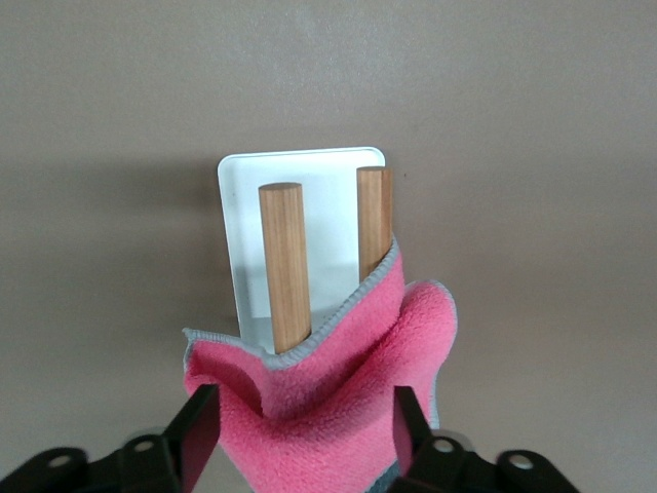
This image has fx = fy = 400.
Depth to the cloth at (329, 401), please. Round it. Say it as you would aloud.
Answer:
Sixteen centimetres.
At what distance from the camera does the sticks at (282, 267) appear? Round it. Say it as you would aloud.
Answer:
Thirteen centimetres.
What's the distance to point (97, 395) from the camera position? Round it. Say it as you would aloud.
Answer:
Twenty-eight centimetres.
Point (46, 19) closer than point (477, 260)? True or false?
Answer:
True.
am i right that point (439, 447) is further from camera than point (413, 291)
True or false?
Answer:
False.
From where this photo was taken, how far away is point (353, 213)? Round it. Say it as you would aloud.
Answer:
Twenty-seven centimetres.
